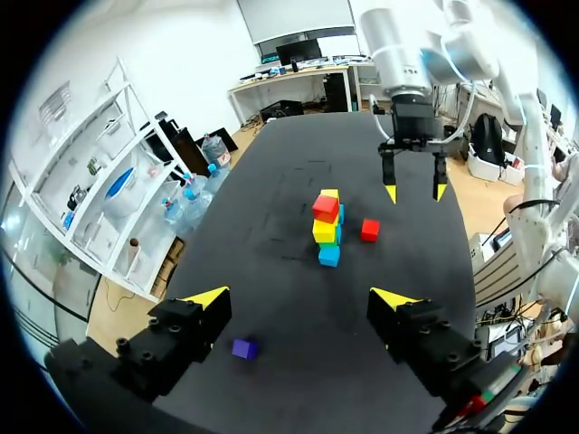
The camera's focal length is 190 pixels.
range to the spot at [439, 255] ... 29.1 centimetres
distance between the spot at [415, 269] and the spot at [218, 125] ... 293.7 centimetres
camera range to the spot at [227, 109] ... 245.8 centimetres
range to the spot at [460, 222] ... 31.1 centimetres
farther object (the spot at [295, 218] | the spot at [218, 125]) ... The spot at [218, 125]
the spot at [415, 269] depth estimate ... 29.1 centimetres
